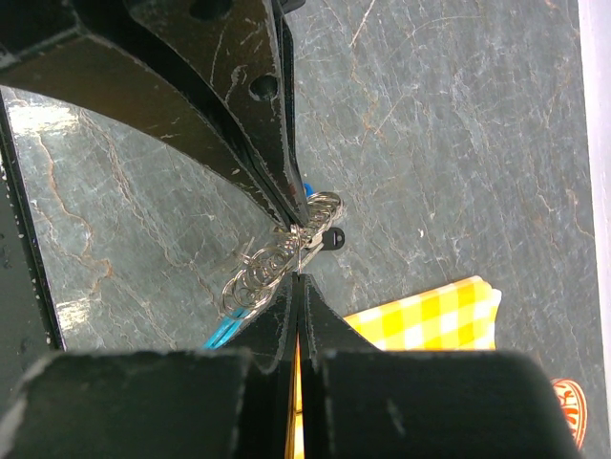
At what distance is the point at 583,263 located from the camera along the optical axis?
560 millimetres

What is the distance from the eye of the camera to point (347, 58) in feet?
1.204

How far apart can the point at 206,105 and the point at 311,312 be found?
0.202 ft

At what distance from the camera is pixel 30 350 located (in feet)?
0.851

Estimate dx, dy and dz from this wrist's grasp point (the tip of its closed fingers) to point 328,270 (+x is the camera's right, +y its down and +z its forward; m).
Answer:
(0.026, 0.018, 0.216)

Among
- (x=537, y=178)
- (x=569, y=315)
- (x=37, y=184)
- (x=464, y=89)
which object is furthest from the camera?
(x=569, y=315)

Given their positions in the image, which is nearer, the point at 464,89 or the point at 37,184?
the point at 37,184

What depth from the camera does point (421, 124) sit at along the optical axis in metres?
0.411

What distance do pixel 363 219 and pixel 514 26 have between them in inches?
13.37

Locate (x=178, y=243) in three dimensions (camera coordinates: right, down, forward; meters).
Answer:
(-0.102, 0.010, 0.302)

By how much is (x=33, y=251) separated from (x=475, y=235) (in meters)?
0.444

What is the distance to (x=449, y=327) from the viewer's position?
0.427 m

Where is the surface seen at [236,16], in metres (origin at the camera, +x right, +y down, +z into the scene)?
(-0.012, -0.039, 0.068)

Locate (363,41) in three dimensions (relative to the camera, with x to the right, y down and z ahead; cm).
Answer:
(6.0, -19.0, 37.4)

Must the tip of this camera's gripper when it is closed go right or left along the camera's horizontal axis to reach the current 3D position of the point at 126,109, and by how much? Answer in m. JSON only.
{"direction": "left", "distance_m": 0.039}

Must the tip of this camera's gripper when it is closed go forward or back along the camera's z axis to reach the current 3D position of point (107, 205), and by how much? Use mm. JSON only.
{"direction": "forward", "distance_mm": 130}

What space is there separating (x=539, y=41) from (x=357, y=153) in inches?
13.43

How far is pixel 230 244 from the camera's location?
12.63 inches

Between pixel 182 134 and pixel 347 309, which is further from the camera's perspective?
pixel 347 309

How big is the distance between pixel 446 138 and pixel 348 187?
14.6 centimetres

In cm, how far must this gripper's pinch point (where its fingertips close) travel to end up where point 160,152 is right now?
20.0

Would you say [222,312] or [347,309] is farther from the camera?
[347,309]

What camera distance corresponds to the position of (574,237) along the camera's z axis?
0.546 metres

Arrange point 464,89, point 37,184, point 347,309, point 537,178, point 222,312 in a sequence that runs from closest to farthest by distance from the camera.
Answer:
point 37,184
point 222,312
point 347,309
point 464,89
point 537,178

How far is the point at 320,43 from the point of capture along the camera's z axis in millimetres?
353

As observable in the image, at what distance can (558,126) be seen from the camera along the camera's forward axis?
0.522m

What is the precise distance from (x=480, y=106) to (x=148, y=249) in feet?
1.337
